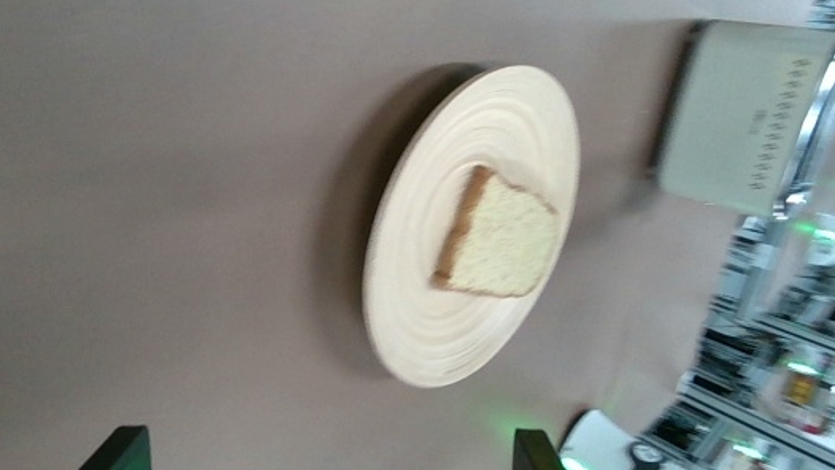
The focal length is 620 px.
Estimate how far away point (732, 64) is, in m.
0.815
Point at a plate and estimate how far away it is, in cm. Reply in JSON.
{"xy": [508, 121], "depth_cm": 55.4}
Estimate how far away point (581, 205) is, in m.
0.783
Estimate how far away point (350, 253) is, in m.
0.498
